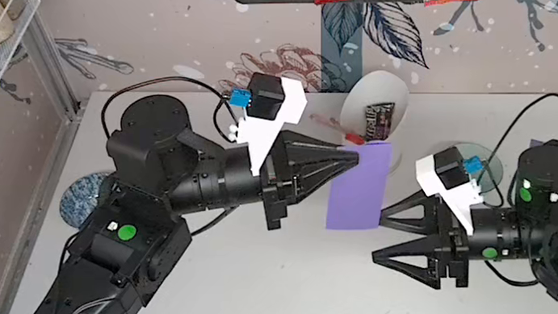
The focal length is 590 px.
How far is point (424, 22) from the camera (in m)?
1.171
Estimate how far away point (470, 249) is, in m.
0.631
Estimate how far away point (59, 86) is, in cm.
122.0
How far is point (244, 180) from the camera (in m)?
0.554
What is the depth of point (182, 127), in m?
0.493
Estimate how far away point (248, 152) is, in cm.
56.5
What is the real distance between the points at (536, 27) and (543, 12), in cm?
4.3
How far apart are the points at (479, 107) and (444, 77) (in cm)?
10.2
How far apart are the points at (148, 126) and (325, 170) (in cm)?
18.6
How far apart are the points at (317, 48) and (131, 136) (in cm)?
75.7
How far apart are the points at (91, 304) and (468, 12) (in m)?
0.921
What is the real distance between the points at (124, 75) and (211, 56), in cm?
19.5
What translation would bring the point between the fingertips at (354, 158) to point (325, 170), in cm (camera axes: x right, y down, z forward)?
-3.0, 1.2, 0.2
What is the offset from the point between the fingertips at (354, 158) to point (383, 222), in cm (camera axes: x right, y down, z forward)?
4.0, 7.8, 10.1
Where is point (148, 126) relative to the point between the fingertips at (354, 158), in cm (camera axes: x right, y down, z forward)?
-18.0, -2.9, -10.0
